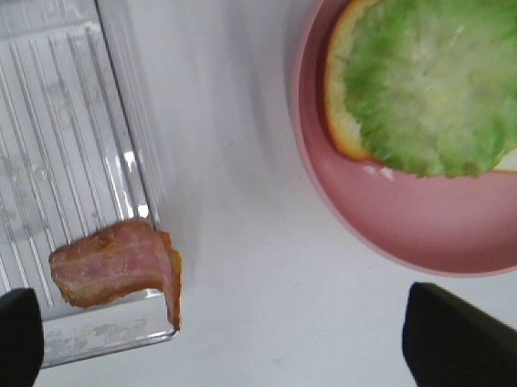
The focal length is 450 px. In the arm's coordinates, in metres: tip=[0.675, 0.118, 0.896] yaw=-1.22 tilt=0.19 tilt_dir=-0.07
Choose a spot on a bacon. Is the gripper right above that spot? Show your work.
Bacon: pixel (128, 257)
Spot straight below the gripper: (197, 201)
Gap right in the image ~ -0.041 m
Gap up in the image ~ -0.034 m
Image right, in the arm's axes = (cos(yaw), sin(yaw)) = (cos(-1.22), sin(-1.22)) = (0.344, -0.939)
Image up, in the arm's axes = (-sin(yaw), cos(yaw)) = (0.939, 0.344)
Move = gap right * image right + gap up * image up = -0.041 * (0.344, -0.939) + (-0.034) * (0.939, 0.344) = (-0.046, 0.027) m
Target = tip + move = (0.675, 0.118) + (-0.046, 0.027) = (0.629, 0.145) m
Distance to move = sqrt((-0.046)**2 + 0.027**2) = 0.053 m
Lined up (within 0.02 m)? 0.053 >= 0.02, so no
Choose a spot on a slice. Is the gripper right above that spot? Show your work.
Slice: pixel (420, 87)
Spot straight below the gripper: (197, 201)
Gap right in the image ~ 0.120 m
Gap up in the image ~ 0.070 m
Image right, in the arm's axes = (cos(yaw), sin(yaw)) = (cos(-1.22), sin(-1.22)) = (0.344, -0.939)
Image up, in the arm's axes = (-sin(yaw), cos(yaw)) = (0.939, 0.344)
Move = gap right * image right + gap up * image up = 0.120 * (0.344, -0.939) + 0.070 * (0.939, 0.344) = (0.107, -0.089) m
Target = tip + move = (0.675, 0.118) + (0.107, -0.089) = (0.782, 0.029) m
Distance to move = sqrt(0.107**2 + (-0.089)**2) = 0.139 m
Lined up (within 0.02 m)? 0.139 >= 0.02, so no
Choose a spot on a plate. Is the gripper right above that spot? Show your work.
Plate: pixel (442, 225)
Spot straight below the gripper: (197, 201)
Gap right in the image ~ 0.153 m
Gap up in the image ~ -0.012 m
Image right, in the arm's axes = (cos(yaw), sin(yaw)) = (cos(-1.22), sin(-1.22)) = (0.344, -0.939)
Image up, in the arm's axes = (-sin(yaw), cos(yaw)) = (0.939, 0.344)
Move = gap right * image right + gap up * image up = 0.153 * (0.344, -0.939) + (-0.012) * (0.939, 0.344) = (0.041, -0.148) m
Target = tip + move = (0.675, 0.118) + (0.041, -0.148) = (0.716, -0.030) m
Distance to move = sqrt(0.041**2 + (-0.148)**2) = 0.154 m
Lined up (within 0.02 m)? 0.154 >= 0.02, so no
